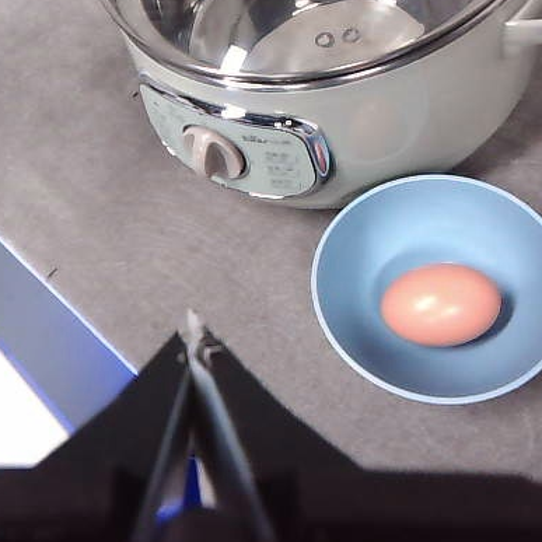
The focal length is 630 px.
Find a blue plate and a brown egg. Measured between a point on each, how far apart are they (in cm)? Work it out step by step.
Blue plate: pixel (415, 221), depth ≈ 36.1 cm
Brown egg: pixel (446, 303), depth ≈ 32.4 cm
Difference across the image ≈ 4.2 cm
Depth difference = 36.1 − 32.4 = 3.7 cm
Total distance = √(difference across the image² + depth difference²) = √(4.2² + 3.7²) = 5.6 cm
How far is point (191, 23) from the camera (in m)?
0.422
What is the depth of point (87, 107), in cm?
51.1
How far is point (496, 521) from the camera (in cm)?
5.4
